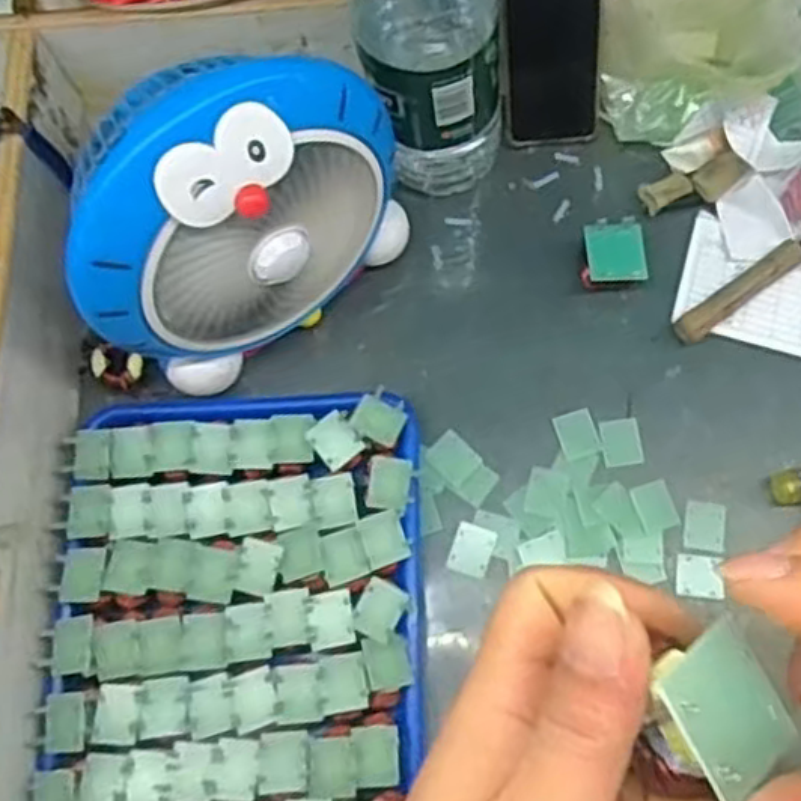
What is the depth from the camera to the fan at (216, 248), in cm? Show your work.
Edge pixels: (67, 230), (408, 230)
Real size across the view: about 23.6 cm
Apparent size = 408 - 67 = 341 px
Focal length: about 950 px
Distance = focal length * real size / apparent size = 950 * 23.6 / 341 = 65.7 cm
